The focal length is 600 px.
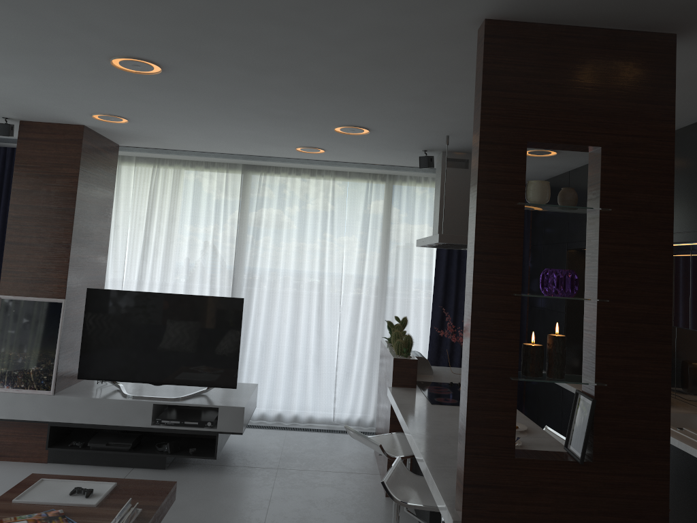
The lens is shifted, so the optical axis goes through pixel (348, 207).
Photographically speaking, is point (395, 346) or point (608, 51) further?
point (395, 346)

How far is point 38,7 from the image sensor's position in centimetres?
241

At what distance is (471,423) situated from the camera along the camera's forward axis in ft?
6.88

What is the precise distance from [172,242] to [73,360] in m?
1.63

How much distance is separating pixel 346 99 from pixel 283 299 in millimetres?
3088

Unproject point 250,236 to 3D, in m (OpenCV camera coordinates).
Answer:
(-1.01, 0.30, 6.16)

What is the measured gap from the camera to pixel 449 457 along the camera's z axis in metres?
2.76

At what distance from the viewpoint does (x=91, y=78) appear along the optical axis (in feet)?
11.1

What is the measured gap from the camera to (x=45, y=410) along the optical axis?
442cm

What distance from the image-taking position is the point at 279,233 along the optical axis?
20.0 feet

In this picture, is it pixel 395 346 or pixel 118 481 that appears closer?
pixel 118 481

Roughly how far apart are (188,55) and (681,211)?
289 cm

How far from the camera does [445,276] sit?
607 centimetres

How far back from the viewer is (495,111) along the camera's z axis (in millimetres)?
2202

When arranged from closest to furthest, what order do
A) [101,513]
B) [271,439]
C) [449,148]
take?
1. [101,513]
2. [449,148]
3. [271,439]

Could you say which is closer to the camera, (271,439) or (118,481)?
(118,481)

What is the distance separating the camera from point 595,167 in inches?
88.4

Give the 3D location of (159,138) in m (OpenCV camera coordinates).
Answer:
(-1.58, -0.58, 5.03)

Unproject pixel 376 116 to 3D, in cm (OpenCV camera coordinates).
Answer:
(17, -58, 382)

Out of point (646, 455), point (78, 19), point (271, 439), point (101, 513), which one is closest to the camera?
point (646, 455)

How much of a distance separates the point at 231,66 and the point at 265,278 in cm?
344

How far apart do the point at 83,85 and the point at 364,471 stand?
348 centimetres

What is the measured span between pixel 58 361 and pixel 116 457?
2.75ft
